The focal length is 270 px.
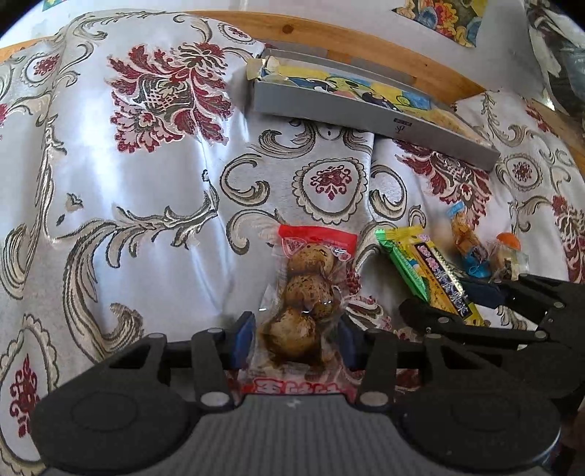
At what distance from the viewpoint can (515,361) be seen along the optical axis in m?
0.084

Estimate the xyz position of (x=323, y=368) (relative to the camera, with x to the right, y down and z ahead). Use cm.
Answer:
(1.5, 6.3, 13.8)

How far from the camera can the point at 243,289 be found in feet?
0.554

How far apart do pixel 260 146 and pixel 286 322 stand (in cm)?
19.4

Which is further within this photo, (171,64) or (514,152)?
(514,152)

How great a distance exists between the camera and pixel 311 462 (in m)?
0.040

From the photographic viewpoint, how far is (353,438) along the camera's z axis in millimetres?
46

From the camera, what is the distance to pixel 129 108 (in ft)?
0.592

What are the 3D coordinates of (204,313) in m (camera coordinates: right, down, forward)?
(-0.052, 0.034, 0.146)

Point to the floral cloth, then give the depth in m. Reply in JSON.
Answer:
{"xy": [146, 183], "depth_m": 0.174}

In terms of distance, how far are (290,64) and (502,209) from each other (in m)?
0.418

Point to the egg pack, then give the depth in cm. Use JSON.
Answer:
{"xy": [305, 293], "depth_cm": 15.7}

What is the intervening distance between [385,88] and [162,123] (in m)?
0.432

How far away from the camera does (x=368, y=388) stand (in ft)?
0.209

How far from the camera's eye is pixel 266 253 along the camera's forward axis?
18.9 cm

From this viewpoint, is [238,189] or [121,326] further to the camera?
[238,189]

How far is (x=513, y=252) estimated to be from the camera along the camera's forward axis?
0.724 feet

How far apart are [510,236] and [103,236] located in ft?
1.249

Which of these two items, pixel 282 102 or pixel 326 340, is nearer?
pixel 326 340
